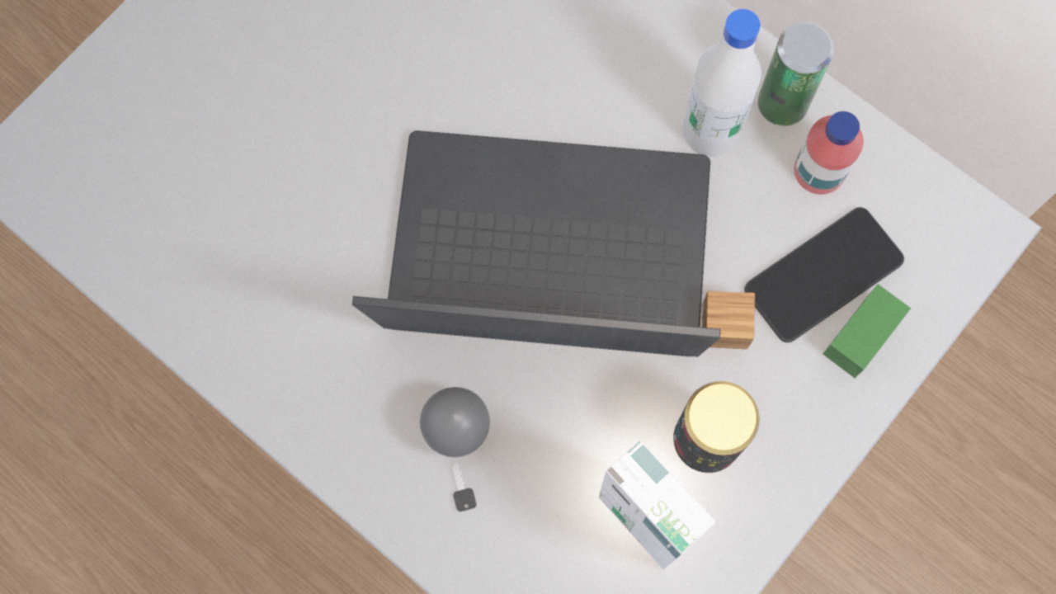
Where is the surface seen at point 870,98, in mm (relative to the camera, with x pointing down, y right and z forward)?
(-262, 452, 1725)

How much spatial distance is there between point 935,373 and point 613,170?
0.93 m

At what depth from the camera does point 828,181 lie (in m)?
1.29

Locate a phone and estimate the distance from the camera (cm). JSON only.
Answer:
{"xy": [824, 274], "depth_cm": 129.8}

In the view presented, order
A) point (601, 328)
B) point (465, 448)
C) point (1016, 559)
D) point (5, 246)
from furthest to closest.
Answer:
point (5, 246) > point (1016, 559) > point (465, 448) > point (601, 328)

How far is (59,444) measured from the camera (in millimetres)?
2026

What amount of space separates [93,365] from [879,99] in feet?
4.10

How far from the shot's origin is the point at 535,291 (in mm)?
1294

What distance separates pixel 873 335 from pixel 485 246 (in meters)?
0.39

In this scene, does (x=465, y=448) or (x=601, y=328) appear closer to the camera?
(x=601, y=328)

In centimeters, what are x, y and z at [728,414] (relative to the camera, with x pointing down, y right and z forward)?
(10.3, 17.6, 114.7)

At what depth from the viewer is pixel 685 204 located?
1317 mm

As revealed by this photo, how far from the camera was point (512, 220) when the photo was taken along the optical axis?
1316mm

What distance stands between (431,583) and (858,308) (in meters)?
0.48

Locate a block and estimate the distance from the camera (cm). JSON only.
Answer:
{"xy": [730, 318], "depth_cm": 125.0}

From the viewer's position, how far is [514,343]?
4.244ft

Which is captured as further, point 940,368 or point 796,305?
point 940,368

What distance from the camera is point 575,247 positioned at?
4.284 feet

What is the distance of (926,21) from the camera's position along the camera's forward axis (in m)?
1.50
